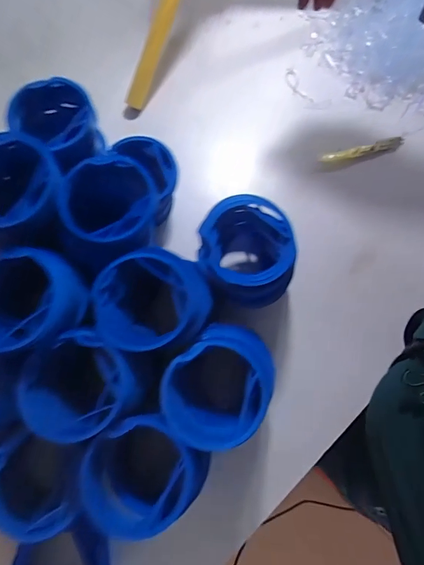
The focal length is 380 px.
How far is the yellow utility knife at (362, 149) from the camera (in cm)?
54.0
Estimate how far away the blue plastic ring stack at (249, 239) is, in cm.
44.1
